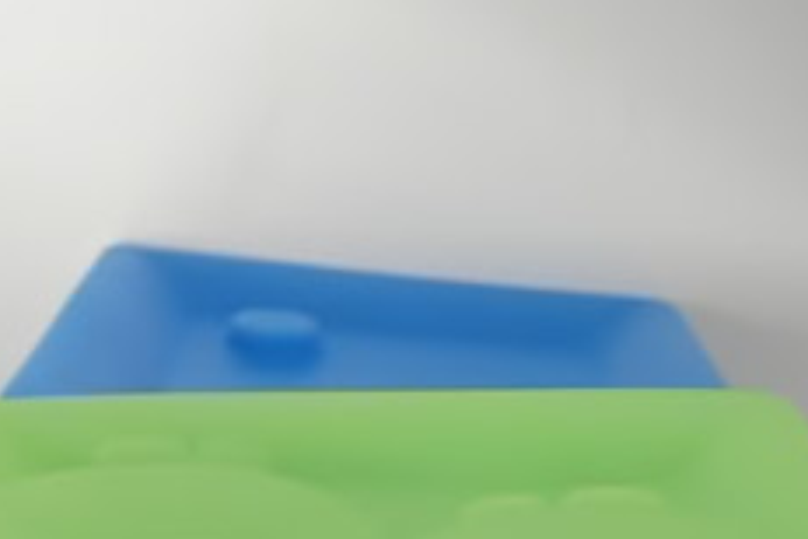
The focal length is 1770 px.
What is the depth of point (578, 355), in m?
0.156
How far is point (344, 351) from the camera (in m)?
0.153
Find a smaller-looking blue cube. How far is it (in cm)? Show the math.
Pixel: (166, 320)
Opposite edges: (57, 320), (683, 320)
Size in pixels = 683 − 57 = 626 px
Physical size ≈ 5.7 cm
Distance from the camera = focal length × physical size ÷ size in pixels = 1770 × 5.7 ÷ 626 = 16.1 cm
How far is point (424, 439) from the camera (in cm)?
10.7
